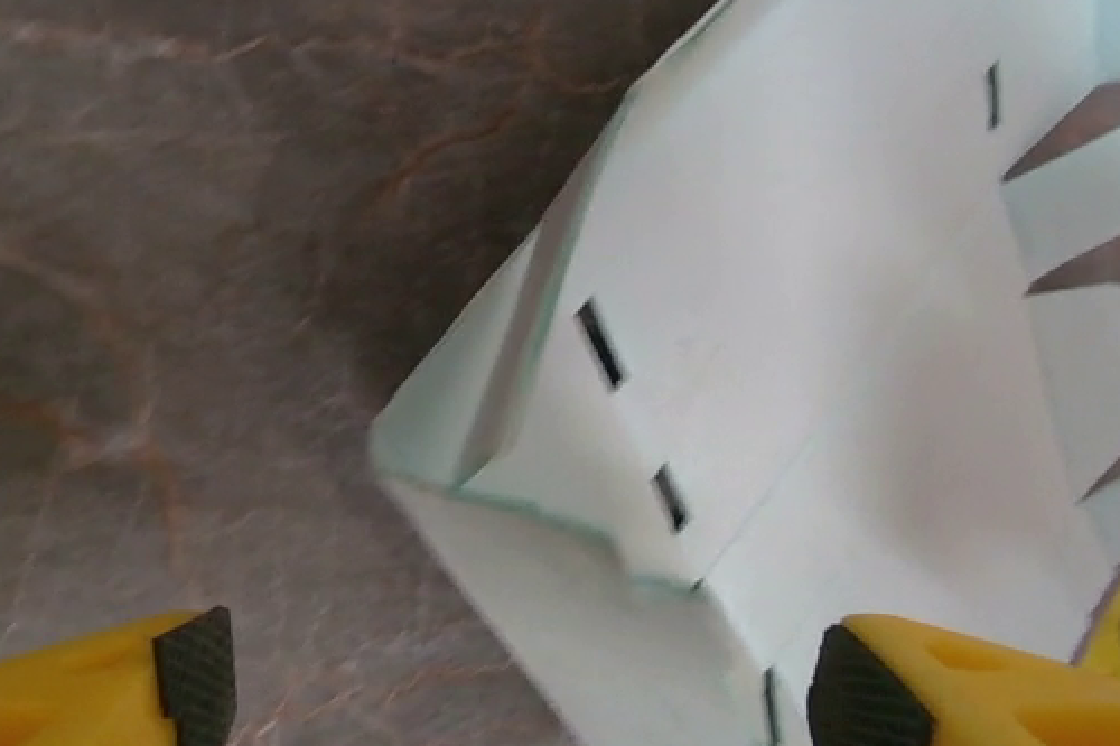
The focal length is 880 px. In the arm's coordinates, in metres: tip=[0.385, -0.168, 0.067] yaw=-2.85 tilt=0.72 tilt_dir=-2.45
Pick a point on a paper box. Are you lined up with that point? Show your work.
Paper box: pixel (796, 308)
Spot straight below the gripper: (302, 504)
Offset right in the image ≈ 0.119 m
Offset up in the image ≈ 0.018 m
Image right, in the arm's axes = (cos(yaw), sin(yaw)) = (cos(-2.85), sin(-2.85)) = (-0.958, -0.287)
Image up, in the arm's axes = (-sin(yaw), cos(yaw)) = (0.287, -0.958)
Move = offset right * image right + offset up * image up = 0.119 * (-0.958, -0.287) + 0.018 * (0.287, -0.958) = (-0.109, -0.051) m
Goal = tip + move = (0.385, -0.168) + (-0.109, -0.051) = (0.276, -0.219) m
Length of the move = sqrt((-0.109)^2 + (-0.051)^2) = 0.120 m
Lined up (within 0.02 m)? 0.120 >= 0.02, so no
